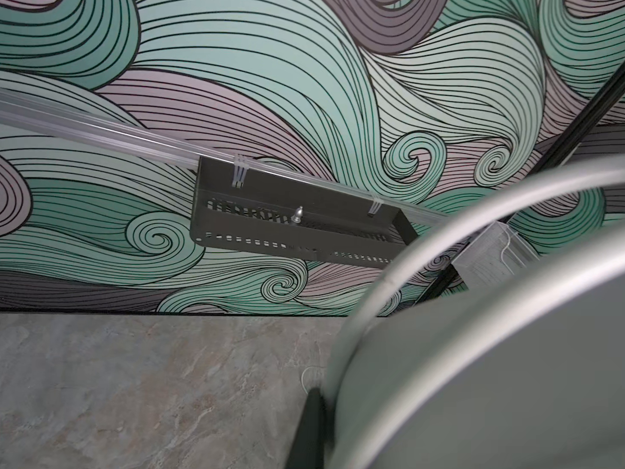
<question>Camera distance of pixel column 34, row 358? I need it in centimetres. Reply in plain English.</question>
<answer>Somewhere near 53.2 cm.</answer>
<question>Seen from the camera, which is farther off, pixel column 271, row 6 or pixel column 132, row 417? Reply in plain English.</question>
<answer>Farther: pixel column 132, row 417</answer>
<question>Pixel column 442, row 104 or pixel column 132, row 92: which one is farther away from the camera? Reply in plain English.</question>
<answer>Pixel column 442, row 104 is further.</answer>
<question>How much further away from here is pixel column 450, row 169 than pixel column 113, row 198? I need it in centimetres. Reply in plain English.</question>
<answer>Close to 11.7 cm.</answer>
